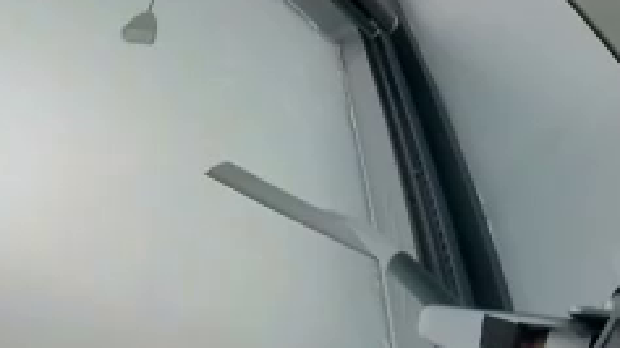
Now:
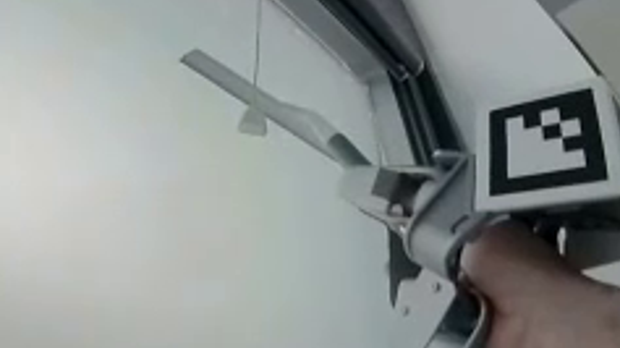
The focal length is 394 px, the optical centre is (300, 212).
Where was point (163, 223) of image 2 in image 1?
[60, 159]
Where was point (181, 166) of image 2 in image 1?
[92, 102]
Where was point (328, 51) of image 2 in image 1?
[294, 9]
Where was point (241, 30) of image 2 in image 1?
out of view
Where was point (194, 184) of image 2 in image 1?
[106, 122]
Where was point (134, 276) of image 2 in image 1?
[15, 212]
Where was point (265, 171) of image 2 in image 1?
[200, 116]
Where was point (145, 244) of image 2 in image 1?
[33, 180]
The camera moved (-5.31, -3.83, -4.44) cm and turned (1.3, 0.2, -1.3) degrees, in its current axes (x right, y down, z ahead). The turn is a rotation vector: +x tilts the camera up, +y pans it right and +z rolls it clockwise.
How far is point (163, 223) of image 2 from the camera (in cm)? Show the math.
Same point in image 1: (60, 159)
Lens distortion: too large to triangulate
Estimated depth ≈ 26.5 cm
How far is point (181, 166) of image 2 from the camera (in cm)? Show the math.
Same point in image 1: (92, 102)
Lens distortion: too large to triangulate
Estimated depth ≈ 30.0 cm
